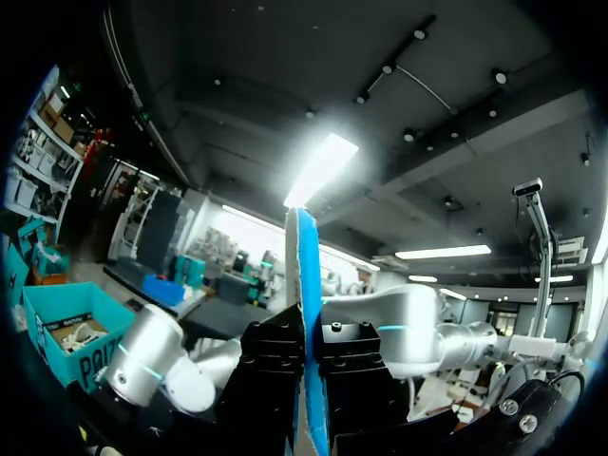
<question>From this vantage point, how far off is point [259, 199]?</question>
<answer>4.94 m or so.</answer>
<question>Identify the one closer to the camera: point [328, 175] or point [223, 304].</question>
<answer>Point [223, 304] is the nearer one.</answer>
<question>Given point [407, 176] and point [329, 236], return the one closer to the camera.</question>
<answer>Going with point [407, 176].</answer>
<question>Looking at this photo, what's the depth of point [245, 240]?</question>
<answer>4.91 m, roughly.</answer>
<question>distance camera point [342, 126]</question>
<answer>Close to 2.22 m.</answer>
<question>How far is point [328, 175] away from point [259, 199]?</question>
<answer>Straight line: 2.92 m.</answer>
